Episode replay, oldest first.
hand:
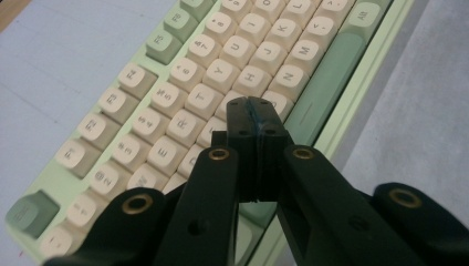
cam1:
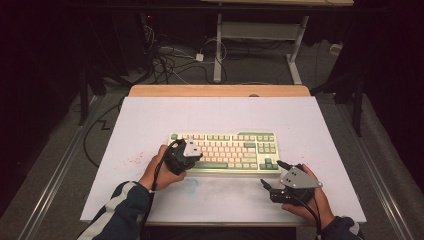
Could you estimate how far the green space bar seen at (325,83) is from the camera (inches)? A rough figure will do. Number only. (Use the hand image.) 6
